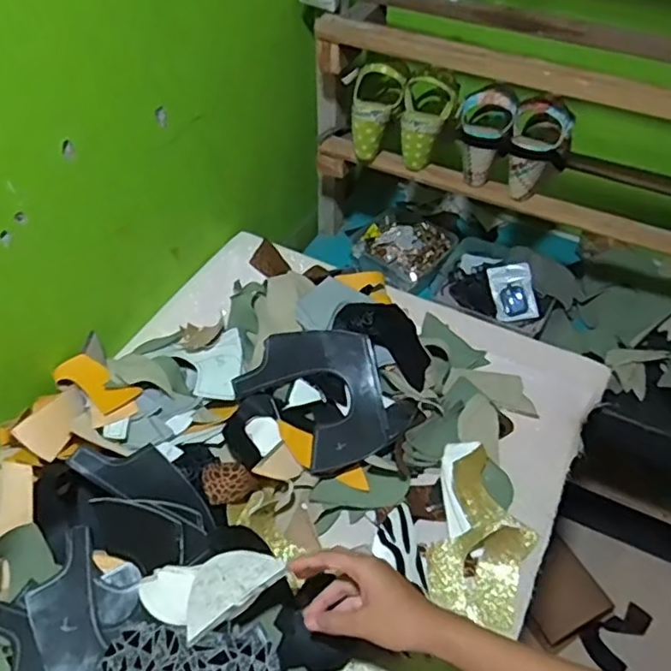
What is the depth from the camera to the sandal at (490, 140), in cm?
93.4
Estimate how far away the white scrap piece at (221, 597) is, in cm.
58.9
